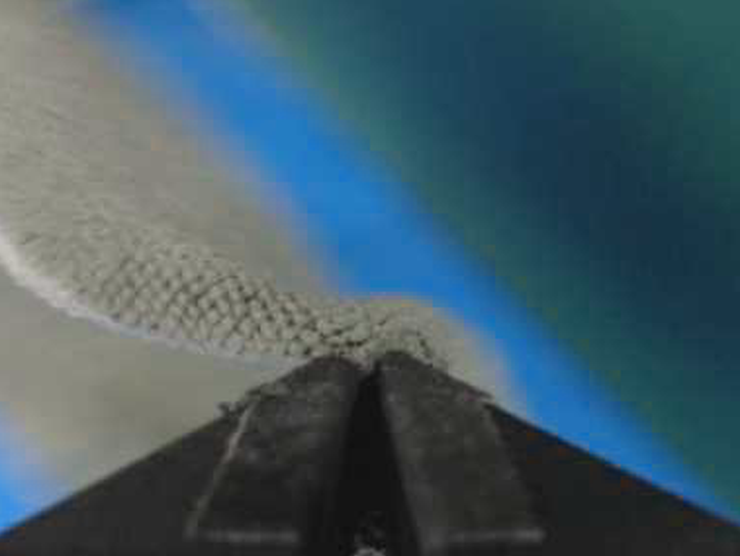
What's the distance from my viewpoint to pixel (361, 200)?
725 mm from the camera.
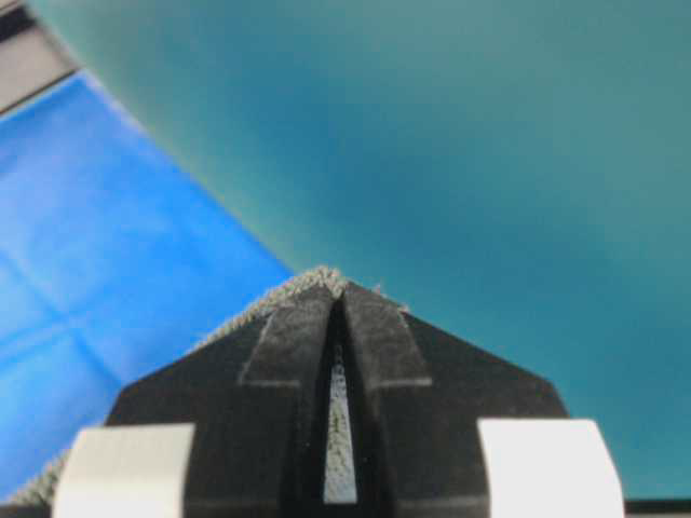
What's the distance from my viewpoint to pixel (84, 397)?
480 mm from the camera.
